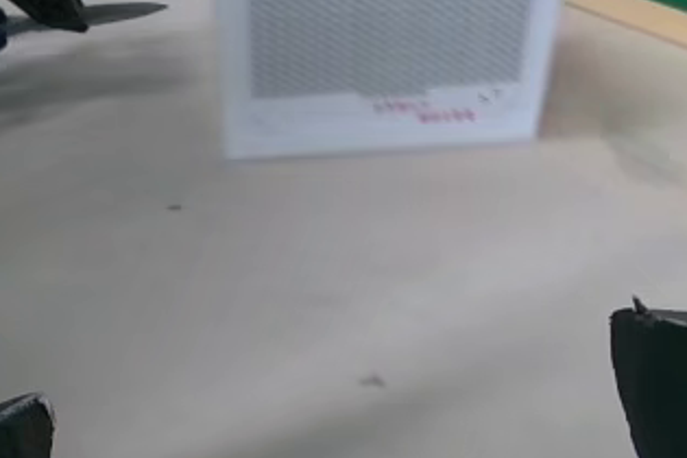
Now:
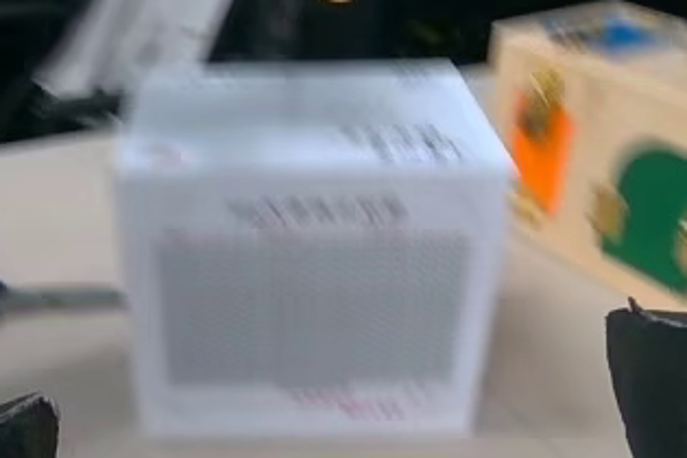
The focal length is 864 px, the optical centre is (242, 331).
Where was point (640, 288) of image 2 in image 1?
[676, 26]
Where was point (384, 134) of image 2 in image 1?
out of view
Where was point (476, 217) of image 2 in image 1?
out of view
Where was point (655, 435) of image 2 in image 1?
on the gripper
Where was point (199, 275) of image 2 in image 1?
out of view
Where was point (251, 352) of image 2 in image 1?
[334, 56]
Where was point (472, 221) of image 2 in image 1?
out of view
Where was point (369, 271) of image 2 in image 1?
out of view
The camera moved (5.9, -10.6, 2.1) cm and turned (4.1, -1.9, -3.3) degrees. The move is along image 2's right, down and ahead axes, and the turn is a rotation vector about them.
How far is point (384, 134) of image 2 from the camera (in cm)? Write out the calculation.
In image 1: out of view, so can't triangulate
Estimated depth ≈ 36.9 cm
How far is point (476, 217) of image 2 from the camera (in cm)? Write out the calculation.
In image 1: out of view, so can't triangulate
Estimated depth ≈ 35.0 cm
